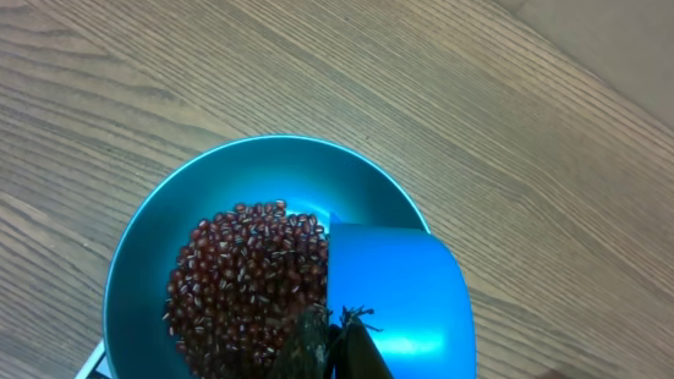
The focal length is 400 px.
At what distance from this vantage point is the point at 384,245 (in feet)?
0.405

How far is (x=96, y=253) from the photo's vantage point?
0.267 metres

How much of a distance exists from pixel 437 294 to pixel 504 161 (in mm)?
283

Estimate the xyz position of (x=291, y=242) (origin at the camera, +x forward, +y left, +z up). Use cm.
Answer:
(24.9, 2.8, -3.3)

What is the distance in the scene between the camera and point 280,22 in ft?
1.081

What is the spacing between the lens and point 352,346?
0.243 ft

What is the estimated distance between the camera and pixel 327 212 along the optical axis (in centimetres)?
26.5

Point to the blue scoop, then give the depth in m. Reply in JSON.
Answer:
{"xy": [398, 296], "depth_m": 0.108}

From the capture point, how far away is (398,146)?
1.100 ft

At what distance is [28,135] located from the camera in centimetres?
27.0

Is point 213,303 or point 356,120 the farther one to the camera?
point 356,120

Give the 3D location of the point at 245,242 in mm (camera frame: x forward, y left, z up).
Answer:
(242, 56, -32)

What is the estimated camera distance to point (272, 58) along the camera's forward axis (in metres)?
0.322

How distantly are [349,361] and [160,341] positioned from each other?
179 mm

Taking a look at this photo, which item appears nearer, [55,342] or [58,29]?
[55,342]

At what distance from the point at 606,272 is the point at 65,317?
0.441m

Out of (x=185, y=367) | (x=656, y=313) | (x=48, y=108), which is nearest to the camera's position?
(x=185, y=367)

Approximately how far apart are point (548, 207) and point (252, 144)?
0.943 feet
